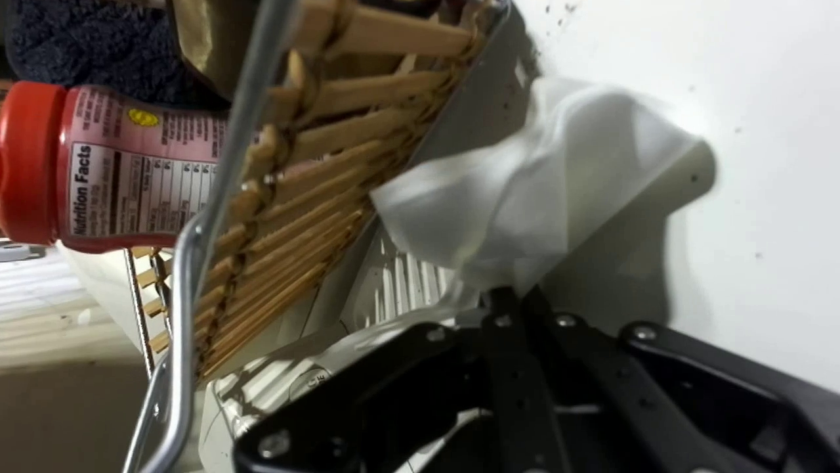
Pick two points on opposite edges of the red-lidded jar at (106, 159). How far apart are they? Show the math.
Physical size ≈ 6.5 cm
Opposite edges: (92, 253), (117, 93)
Apparent size = √((117 − 92)² + (253 − 93)²) = 162 px
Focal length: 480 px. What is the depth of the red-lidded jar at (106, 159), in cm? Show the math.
Depth = focal length × physical size / apparent size = 480 × 6.5 / 162 = 19.3 cm
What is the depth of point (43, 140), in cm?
17.4
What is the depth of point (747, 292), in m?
0.12
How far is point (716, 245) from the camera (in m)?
0.12
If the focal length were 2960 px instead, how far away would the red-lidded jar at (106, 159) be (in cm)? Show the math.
Depth = focal length × physical size / apparent size = 2960 × 6.5 / 162 = 118.8 cm
